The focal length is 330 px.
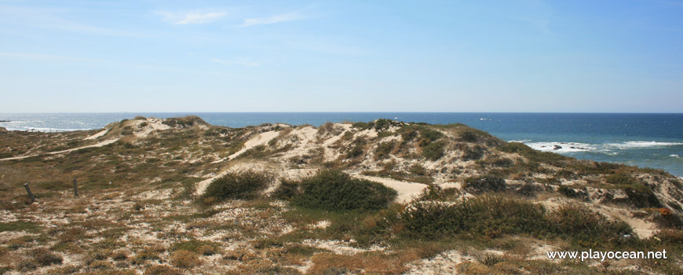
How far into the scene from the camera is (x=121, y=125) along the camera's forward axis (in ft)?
158

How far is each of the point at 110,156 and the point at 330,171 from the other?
27958 mm

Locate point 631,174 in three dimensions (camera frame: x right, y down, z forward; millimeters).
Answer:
(16715, 2104, 18750)

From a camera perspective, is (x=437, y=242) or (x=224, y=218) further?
(x=224, y=218)

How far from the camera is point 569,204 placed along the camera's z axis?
36.1 ft

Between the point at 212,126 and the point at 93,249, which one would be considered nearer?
the point at 93,249

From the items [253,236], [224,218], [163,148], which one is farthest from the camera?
[163,148]

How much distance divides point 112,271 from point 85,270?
0.70m

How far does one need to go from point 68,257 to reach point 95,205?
826 centimetres

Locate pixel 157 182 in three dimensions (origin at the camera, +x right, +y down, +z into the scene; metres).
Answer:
(-12.53, 3.07, 22.14)

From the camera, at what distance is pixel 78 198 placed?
57.0 ft

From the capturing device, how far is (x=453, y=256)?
8.84m

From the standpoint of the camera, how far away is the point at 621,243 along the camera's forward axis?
9.14 metres

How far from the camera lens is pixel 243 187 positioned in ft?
56.0

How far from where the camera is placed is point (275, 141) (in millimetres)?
35031

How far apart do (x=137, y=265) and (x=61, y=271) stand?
159 cm

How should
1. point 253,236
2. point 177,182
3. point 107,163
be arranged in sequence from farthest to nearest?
point 107,163 > point 177,182 > point 253,236

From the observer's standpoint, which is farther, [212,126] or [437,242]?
[212,126]

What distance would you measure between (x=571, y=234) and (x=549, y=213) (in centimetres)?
100

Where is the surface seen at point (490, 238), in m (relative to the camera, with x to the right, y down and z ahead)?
(4.52, 3.07, 9.89)

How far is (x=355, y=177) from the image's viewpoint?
16953 millimetres

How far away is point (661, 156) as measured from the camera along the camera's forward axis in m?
42.3

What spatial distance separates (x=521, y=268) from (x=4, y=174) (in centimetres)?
3349
